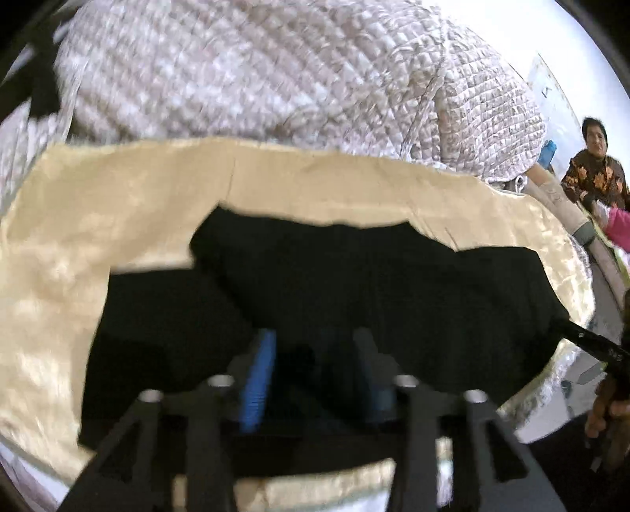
From the lens, the spot at (x=431, y=170) is about 473 mm away.
A string stretched from the black pants at (x=374, y=284) to the quilted pale blanket at (x=275, y=79) would measure 400 mm.
In this photo, of the black pants at (x=374, y=284) and the quilted pale blanket at (x=275, y=79), the one closer to the camera is the black pants.
In this image, the depth of the spot at (x=409, y=176) is roughly 414 mm.
Measured from the camera, the spot at (x=416, y=122) is 466 mm away.
Depth-wise, of the spot at (x=306, y=70) and the spot at (x=455, y=113), the nearer is the spot at (x=306, y=70).
The depth of the spot at (x=428, y=335) is 194 mm.
In camera coordinates, the spot at (x=355, y=124) has a depth of 458 mm.
